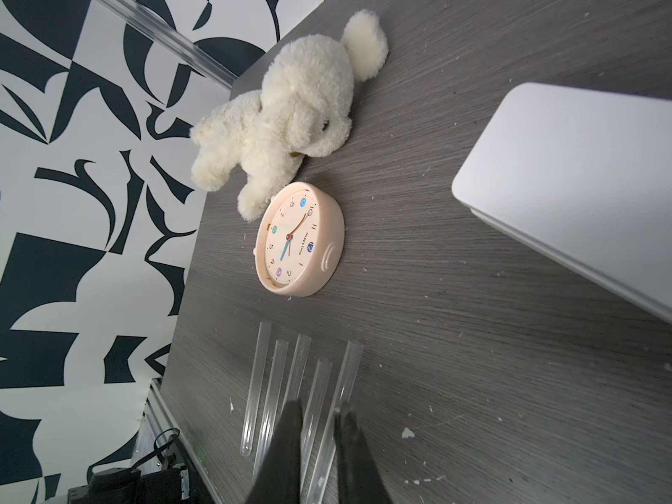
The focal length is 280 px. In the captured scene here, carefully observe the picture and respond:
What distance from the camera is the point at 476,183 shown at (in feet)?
0.533

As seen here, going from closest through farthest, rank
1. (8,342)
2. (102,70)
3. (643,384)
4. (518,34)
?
(643,384) → (518,34) → (8,342) → (102,70)

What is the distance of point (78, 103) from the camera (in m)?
0.542

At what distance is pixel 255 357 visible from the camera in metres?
0.368

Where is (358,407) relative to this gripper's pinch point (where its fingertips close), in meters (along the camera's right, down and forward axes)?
(0.021, 0.077, 0.154)

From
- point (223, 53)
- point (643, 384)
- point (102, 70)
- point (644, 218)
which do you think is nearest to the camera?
point (644, 218)

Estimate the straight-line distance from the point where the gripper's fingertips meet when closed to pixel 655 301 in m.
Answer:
0.129

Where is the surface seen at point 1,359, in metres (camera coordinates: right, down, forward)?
(-0.593, 0.178, 0.481)

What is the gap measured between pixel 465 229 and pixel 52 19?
31.21 inches

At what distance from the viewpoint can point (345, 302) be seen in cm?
28.7

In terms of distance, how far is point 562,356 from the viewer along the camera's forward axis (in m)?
0.165

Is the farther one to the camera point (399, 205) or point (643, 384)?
point (399, 205)

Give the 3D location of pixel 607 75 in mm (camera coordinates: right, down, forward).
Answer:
(167, -101, 178)

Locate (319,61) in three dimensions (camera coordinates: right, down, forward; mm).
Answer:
(-16, -172, 273)

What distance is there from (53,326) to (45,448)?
22.0 centimetres

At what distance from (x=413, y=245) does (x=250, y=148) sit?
21.6cm

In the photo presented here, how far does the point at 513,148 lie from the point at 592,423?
5.59 inches

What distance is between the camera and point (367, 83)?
33.1 cm

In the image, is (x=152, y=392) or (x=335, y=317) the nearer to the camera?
(x=335, y=317)

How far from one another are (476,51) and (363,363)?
0.894 ft

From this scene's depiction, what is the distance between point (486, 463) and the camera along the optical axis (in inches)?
7.08

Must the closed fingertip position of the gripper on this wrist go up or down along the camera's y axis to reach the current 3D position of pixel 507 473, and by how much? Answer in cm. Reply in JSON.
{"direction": "down", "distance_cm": 7.3}

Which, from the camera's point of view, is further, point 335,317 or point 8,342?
point 8,342

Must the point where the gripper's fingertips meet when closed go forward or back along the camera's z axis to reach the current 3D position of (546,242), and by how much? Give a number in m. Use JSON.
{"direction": "forward", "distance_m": 0.041}

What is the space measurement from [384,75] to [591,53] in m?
0.181

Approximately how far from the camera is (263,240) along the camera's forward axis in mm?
356

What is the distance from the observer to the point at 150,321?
2.072 ft
